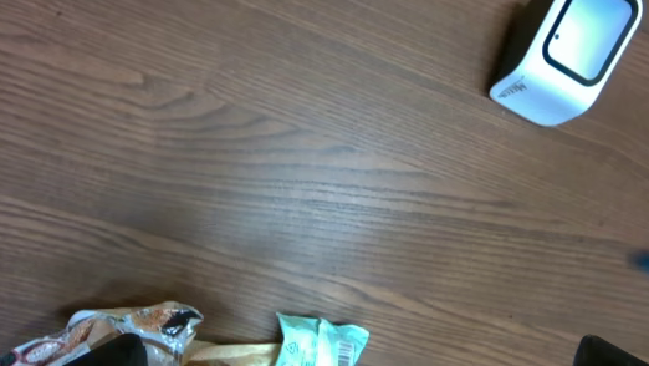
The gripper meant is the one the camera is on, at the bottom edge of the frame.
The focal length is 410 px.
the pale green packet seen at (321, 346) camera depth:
326 millimeters
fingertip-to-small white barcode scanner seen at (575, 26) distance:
392 millimeters
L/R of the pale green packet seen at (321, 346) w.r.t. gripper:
left
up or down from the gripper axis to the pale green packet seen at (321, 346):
down
